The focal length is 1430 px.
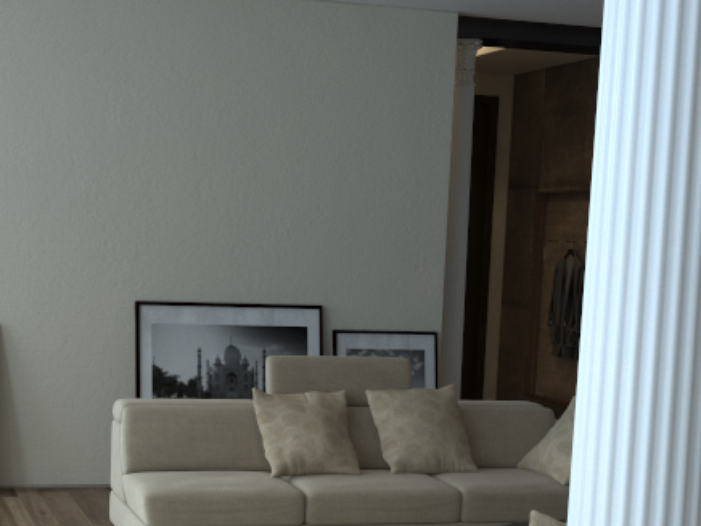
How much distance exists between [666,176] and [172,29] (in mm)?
7211

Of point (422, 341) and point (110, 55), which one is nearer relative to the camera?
point (110, 55)

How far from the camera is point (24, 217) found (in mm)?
8326

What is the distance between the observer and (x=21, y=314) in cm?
833

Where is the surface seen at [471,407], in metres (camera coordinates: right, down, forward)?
(0.65, 0.78, 7.64)

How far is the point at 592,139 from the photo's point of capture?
11.2 m

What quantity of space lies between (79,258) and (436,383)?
94.7 inches

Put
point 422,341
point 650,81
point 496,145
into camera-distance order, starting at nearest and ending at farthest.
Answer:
point 650,81 < point 422,341 < point 496,145

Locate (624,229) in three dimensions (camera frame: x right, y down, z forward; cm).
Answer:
(31, -4, 165)

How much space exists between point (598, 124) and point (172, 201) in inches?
278

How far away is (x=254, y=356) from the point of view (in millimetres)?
8734

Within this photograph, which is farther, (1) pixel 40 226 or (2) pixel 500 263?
(2) pixel 500 263

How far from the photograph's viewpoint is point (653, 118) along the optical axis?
1635mm

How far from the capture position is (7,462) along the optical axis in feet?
27.3

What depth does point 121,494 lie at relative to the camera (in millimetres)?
6987

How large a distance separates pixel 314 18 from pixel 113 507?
336 centimetres

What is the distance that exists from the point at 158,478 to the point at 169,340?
6.45 ft

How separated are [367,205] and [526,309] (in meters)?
3.44

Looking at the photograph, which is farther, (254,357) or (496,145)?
(496,145)

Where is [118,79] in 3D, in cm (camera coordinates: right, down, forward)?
(-138, -108, 849)

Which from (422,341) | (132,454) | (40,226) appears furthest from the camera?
(422,341)

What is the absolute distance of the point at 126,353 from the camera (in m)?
8.55

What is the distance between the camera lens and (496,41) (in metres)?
9.70
